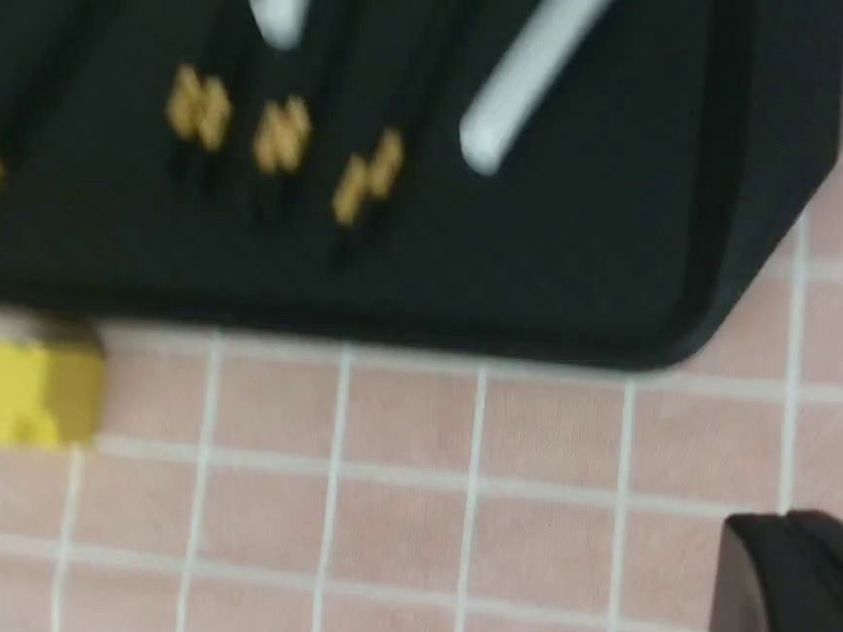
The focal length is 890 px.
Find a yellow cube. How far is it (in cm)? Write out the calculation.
Position in the image: (24, 392)
Endpoints: (21, 446), (27, 342)
Size in pixels = √((27 − 21)² + (446 − 342)²) = 104 px
Real size ≈ 3.5 cm
Depth = focal length × real size ÷ size in pixels = 890 × 3.5 ÷ 104 = 30.0 cm
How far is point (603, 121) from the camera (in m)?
0.302
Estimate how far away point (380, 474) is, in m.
0.306
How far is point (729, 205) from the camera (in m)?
0.272
